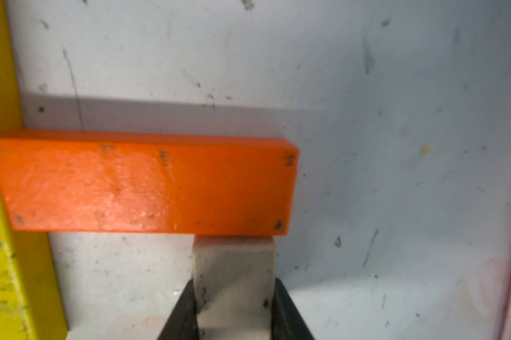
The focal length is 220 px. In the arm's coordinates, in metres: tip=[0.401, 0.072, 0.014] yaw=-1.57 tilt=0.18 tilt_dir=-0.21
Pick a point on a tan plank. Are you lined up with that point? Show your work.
Tan plank: pixel (234, 266)
Where the gripper would land: (229, 287)
Offset right in the picture ≈ 0.001 m
Offset up in the picture ≈ 0.024 m
Picture right, in the arm's axes = (cos(yaw), sin(yaw)) = (cos(-1.57), sin(-1.57)) = (0.001, -1.000)
Picture up, in the arm's axes = (-sin(yaw), cos(yaw)) = (1.000, 0.001)
Move = offset right * picture right + offset up * picture up = 0.001 * (0.001, -1.000) + 0.024 * (1.000, 0.001) = (0.024, -0.001) m
New position = tip + move = (0.401, 0.072) + (0.024, -0.001) = (0.425, 0.071) m
Distance to move = sqrt(0.024^2 + (-0.001)^2) = 0.024 m
Lined up (within 0.02 m)? 0.024 >= 0.02, so no
